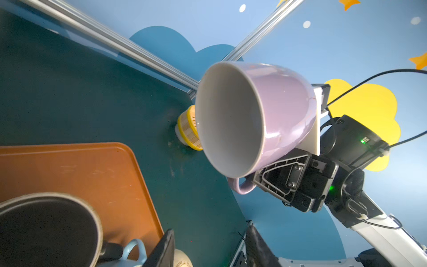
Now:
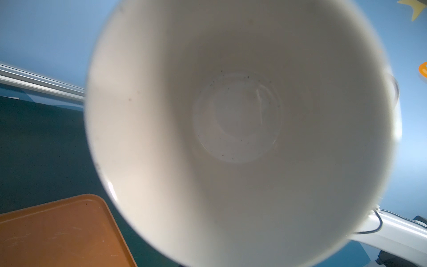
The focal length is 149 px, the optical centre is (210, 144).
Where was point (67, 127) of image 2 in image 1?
[101, 74]
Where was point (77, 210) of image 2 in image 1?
[111, 154]
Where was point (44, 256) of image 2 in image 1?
[88, 186]
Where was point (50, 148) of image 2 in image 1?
[88, 93]
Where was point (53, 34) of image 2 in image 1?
out of view
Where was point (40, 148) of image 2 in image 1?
[80, 90]
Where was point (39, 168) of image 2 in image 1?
[81, 110]
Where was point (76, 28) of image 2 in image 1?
out of view
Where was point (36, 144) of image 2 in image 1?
[77, 86]
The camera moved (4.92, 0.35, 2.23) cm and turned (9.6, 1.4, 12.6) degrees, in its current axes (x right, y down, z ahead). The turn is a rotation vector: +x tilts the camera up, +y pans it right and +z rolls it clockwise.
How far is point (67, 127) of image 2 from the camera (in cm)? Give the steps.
Match in image 1: (101, 74)
Lens distortion: small, but non-square pixels can throw off triangulation
Depth: about 39.5 cm
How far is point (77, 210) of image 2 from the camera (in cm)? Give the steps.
Match in image 1: (111, 154)
Lens distortion: small, but non-square pixels can throw off triangulation
Depth: about 29.3 cm
